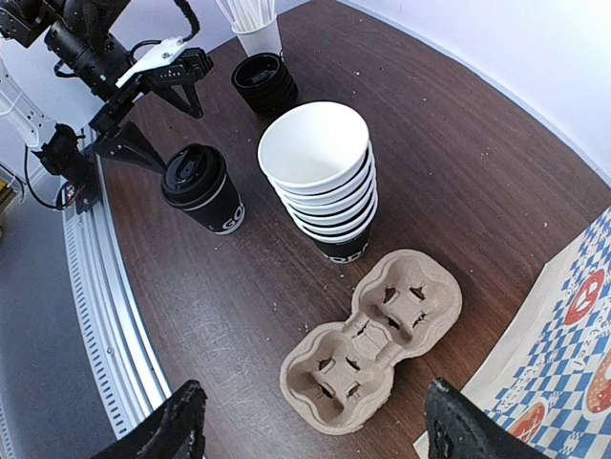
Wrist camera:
- nearer of the spot at (x=244, y=105) and the spot at (x=502, y=368): spot at (x=502, y=368)
- the spot at (x=323, y=282) to the spot at (x=244, y=105) dist (inches): 14.5
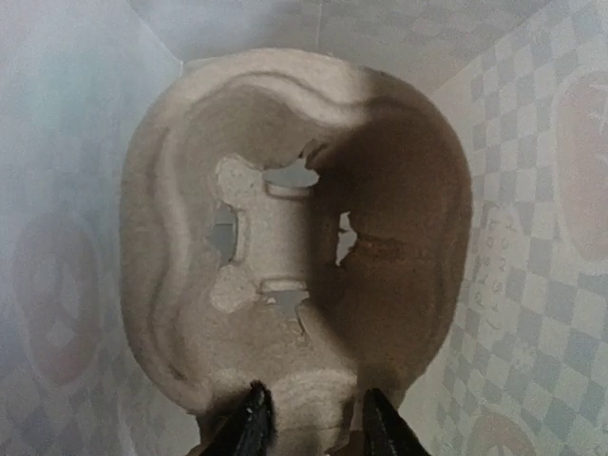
- the spot at (x=530, y=100) to the spot at (x=256, y=436) dist (inches): 5.4
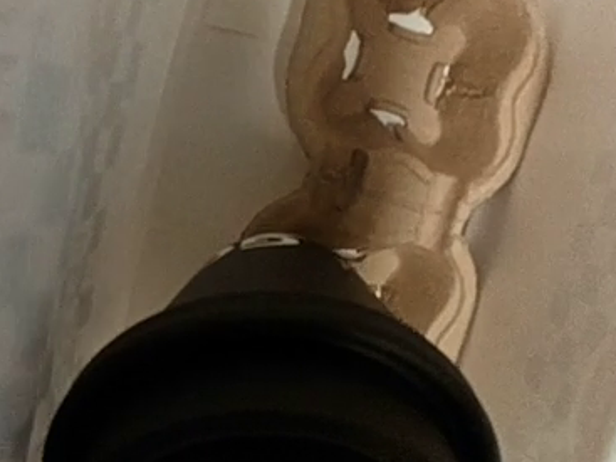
- the spot at (x=452, y=452) to the spot at (x=420, y=412) dist (inches): 0.3
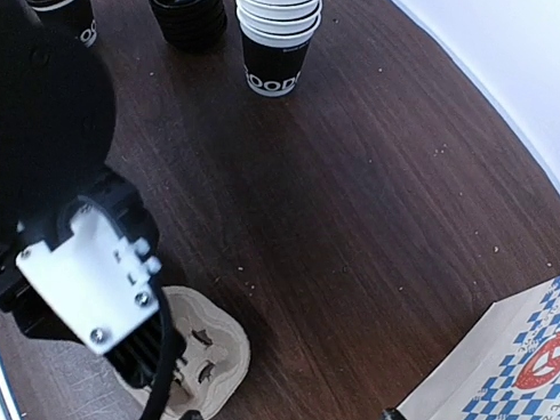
- the spot at (x=344, y=9) to the spot at (x=55, y=163) dist (inches): 22.3
